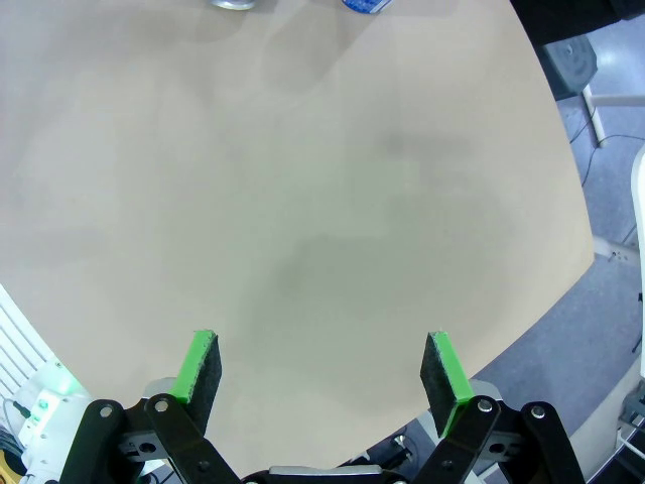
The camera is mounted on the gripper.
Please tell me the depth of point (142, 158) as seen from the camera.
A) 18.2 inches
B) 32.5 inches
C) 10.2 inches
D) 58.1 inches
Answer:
C
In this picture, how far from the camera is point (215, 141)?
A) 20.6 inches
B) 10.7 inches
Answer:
B
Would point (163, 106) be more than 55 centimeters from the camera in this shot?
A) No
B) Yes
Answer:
A
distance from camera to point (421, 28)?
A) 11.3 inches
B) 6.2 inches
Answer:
A
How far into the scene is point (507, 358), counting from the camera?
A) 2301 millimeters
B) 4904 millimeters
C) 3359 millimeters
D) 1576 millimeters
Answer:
D
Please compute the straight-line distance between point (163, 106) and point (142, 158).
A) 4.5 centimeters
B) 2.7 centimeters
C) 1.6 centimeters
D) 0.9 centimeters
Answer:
A
